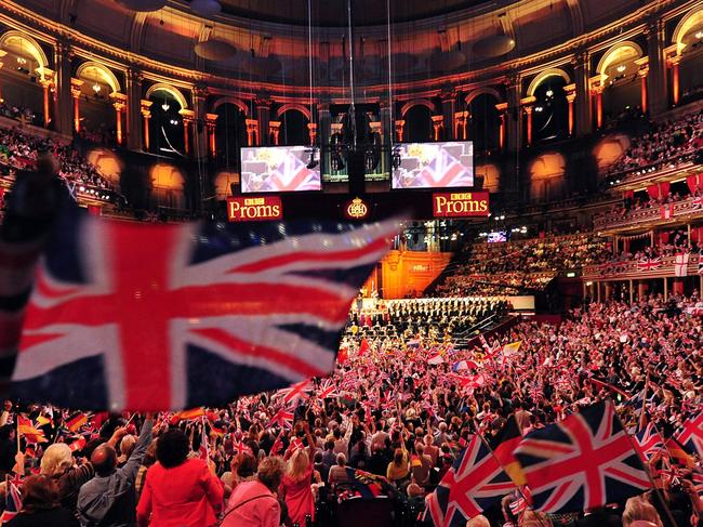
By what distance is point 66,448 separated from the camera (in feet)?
15.1

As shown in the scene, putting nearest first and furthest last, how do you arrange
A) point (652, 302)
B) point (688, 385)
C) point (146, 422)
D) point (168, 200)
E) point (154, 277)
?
point (154, 277) → point (146, 422) → point (688, 385) → point (652, 302) → point (168, 200)

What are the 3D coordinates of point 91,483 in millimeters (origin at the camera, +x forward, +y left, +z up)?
(4250, 1788, -1510)

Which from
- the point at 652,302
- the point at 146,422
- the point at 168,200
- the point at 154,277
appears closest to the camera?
the point at 154,277

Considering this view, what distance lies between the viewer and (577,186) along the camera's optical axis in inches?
1575

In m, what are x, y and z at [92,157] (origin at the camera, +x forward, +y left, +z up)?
(36.81, 15.43, 6.31)

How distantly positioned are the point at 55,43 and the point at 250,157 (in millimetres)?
13693

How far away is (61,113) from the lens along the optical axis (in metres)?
34.7

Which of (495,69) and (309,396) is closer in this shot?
(309,396)

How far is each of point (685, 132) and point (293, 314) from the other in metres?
32.9

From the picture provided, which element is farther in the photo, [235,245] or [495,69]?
[495,69]

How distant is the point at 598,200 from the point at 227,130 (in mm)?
25463

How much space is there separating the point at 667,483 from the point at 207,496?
4692 mm

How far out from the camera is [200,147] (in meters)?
42.5

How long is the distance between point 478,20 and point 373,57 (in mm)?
7668

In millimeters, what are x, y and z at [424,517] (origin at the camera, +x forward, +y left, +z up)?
(6125, -723, -2519)

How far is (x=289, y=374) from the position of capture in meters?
3.47

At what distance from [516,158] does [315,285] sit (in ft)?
136

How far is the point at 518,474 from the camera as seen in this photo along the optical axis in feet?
19.3

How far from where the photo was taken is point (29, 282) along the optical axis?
5.11ft

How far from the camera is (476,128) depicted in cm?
4488

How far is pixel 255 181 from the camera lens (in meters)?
31.0
